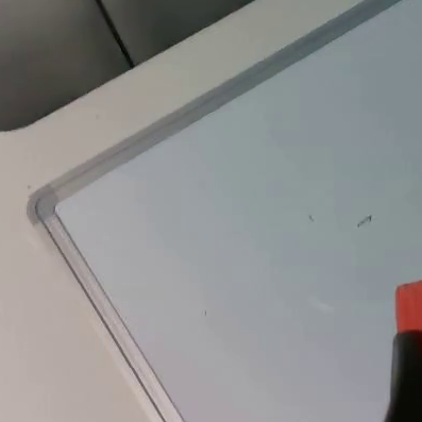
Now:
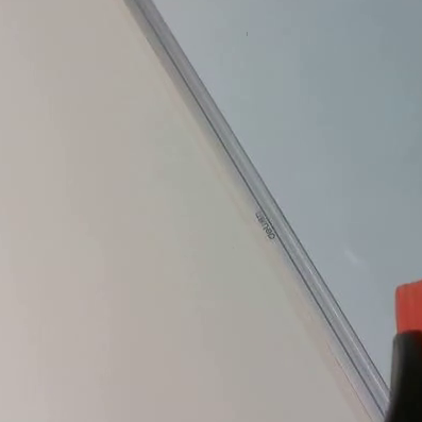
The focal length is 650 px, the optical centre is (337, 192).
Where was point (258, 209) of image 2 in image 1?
out of view
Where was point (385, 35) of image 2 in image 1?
[360, 309]
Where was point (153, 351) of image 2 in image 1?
out of view
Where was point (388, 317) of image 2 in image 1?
out of view
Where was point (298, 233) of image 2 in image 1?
out of view
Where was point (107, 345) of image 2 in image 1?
out of view
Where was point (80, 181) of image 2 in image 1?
out of view
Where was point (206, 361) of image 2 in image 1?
out of view
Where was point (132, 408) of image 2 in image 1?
out of view
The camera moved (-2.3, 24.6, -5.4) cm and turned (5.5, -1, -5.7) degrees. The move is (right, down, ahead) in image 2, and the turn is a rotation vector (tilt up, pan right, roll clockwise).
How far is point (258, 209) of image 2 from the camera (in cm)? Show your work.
Same point in image 1: out of view, so can't triangulate
Depth ≈ 43.3 cm
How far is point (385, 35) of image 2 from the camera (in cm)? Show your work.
Same point in image 1: (360, 309)
Lens distortion: small
With the camera's turn undone = (360, 309) rotated by (-5.5, 1, 5.7) degrees = (357, 377)
Disparity in y = 377 - 35 = 342 px
Pixels from centre = 377 - 192 = 185 px
Depth = (focal length · move down - pixels from centre · move ahead) / disparity = (650 · 24.6 - 185 · (-5.4)) / 342 = (15990 - (-999)) / 342 = 16989 / 342 = 49.7 cm
